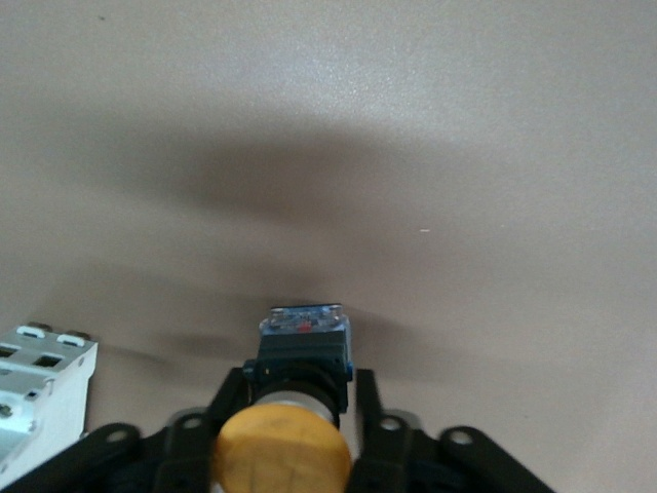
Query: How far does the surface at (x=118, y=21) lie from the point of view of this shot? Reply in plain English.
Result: Depth: 141 mm.
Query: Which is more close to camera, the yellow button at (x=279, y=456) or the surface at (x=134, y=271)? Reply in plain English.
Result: That would be the yellow button at (x=279, y=456).
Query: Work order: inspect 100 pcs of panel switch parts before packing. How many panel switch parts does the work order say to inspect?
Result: The work order says to inspect 100 pcs.
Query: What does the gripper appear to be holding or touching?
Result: It appears to be holding a part with a round yellow-orange face and a dark body with a clear, bluish end.
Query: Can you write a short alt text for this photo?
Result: A black gripper with a round yellow-orange part between its fingers above a plain beige-grey surface, with a pale slotted object at the left.
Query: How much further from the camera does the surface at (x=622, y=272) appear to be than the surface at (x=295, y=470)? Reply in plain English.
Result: My estimate is 68 mm.
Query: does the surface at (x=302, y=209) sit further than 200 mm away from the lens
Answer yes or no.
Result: no
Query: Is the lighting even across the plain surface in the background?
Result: No, there is a brighter patch near the top and soft dark shadows across the middle.
